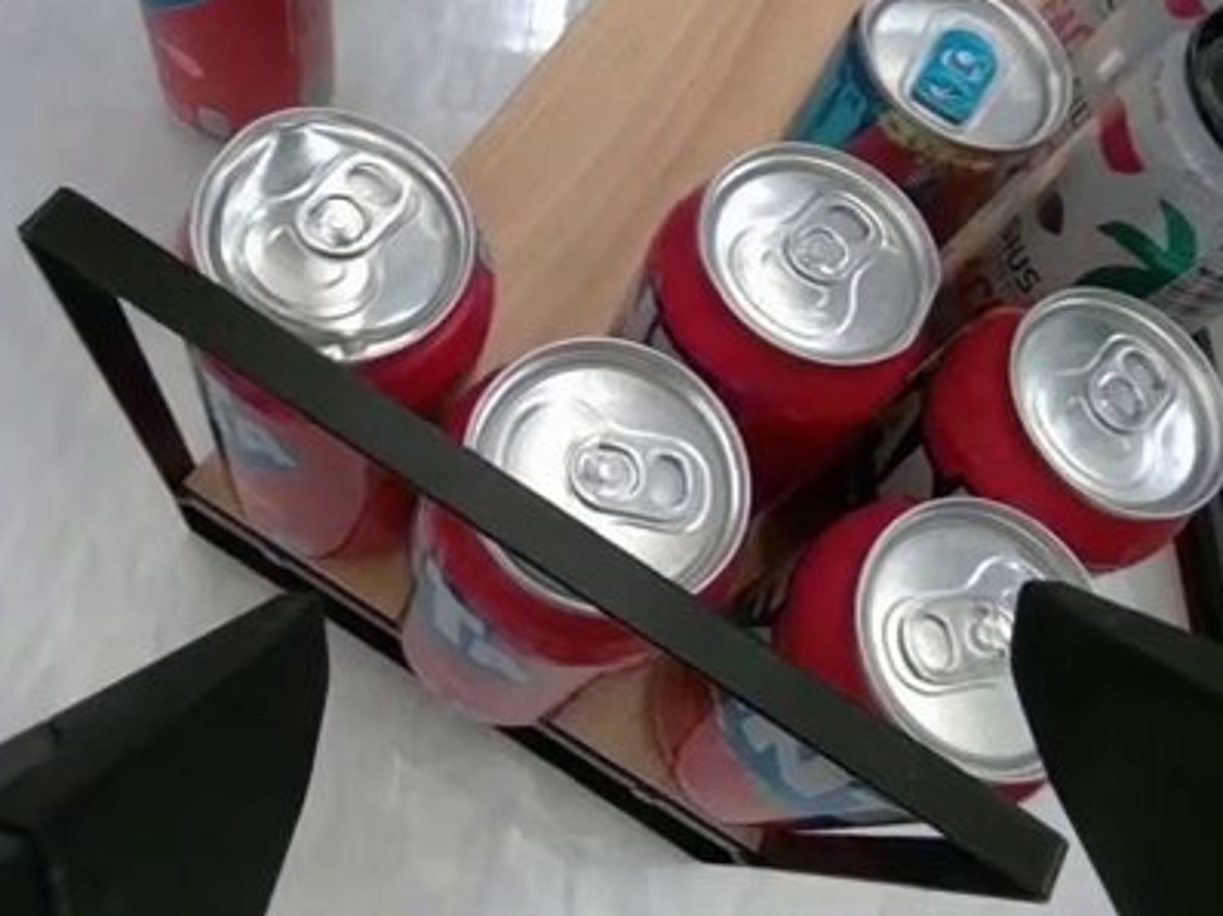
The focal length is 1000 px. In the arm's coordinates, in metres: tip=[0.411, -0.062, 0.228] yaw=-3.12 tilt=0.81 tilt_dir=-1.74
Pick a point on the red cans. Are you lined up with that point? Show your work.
Red cans: pixel (606, 514)
Going straight down, the gripper lands at: (465, 836)
Gap right in the picture ≈ 0.008 m
Gap up in the picture ≈ 0.042 m
Picture right, in the arm's axes = (cos(yaw), sin(yaw)) = (cos(-3.12), sin(-3.12)) = (-1.000, -0.022)
Picture up, in the arm's axes = (-sin(yaw), cos(yaw)) = (0.022, -1.000)
Move = gap right × picture right + gap up × picture up = 0.008 × (-1.000, -0.022) + 0.042 × (0.022, -1.000) = (-0.007, -0.042) m
Target = tip + move = (0.411, -0.062) + (-0.007, -0.042) = (0.404, -0.104) m
Length of the move = √((-0.007)² + (-0.042)²) = 0.043 m
Lined up (within 0.02 m)? 0.043 ≥ 0.02, so no
